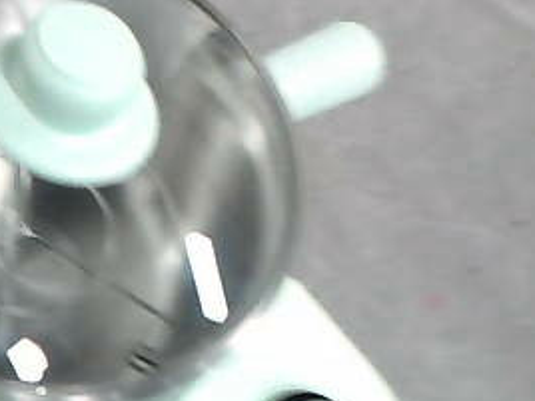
Question: Any idea how wide the mint-green knob is? Use a full sentence.
Answer: A gripper closing on the mint-green knob needs an opening of about 0.044 m.

Question: What distance separates the mint-green knob at [64, 102] from the lid at [20, 154]? Use a full sentence.
Answer: Going straight from the mint-green knob at [64, 102] to the lid at [20, 154] covers 0.018 m.

